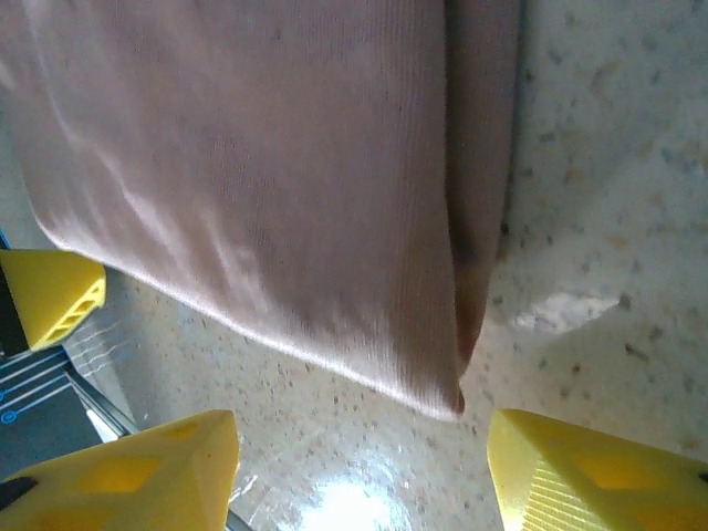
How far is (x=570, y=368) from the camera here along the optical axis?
3.40 inches

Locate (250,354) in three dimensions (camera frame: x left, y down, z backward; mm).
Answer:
(45, 36, -184)

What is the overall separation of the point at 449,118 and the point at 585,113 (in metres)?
0.021

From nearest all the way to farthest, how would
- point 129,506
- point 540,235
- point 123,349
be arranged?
point 129,506 → point 540,235 → point 123,349

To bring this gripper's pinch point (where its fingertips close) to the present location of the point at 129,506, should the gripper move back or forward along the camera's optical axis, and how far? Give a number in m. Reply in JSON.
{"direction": "back", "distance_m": 0.036}

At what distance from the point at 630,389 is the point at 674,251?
0.095ft

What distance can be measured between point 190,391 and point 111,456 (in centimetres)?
21.0

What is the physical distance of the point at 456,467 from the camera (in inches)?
4.89

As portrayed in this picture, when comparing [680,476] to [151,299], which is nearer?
[680,476]

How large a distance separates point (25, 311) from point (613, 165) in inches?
10.72

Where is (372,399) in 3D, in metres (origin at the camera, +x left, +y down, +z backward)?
(-0.005, 0.041, -0.138)

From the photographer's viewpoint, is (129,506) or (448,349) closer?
(129,506)

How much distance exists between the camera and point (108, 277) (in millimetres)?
281

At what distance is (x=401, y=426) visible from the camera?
0.134m

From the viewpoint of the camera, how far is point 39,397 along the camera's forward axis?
2.100 ft

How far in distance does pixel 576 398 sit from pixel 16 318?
0.266 metres

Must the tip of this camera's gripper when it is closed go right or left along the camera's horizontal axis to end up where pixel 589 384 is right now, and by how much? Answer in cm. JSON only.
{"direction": "right", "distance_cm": 4.5}

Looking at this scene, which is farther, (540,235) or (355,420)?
(355,420)

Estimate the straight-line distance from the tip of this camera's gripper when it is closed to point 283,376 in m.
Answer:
0.086

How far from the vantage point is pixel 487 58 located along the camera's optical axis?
0.070 meters

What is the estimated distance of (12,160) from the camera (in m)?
0.319

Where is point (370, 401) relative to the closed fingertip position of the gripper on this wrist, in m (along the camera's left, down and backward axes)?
(-0.003, 0.007, -0.046)

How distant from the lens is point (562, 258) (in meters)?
0.078

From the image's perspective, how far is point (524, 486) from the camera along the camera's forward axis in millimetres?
75

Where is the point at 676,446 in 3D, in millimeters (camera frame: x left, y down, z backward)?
(-59, 32, -79)

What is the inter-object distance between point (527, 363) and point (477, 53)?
0.204 feet

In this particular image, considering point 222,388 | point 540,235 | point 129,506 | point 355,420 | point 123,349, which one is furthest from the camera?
point 123,349
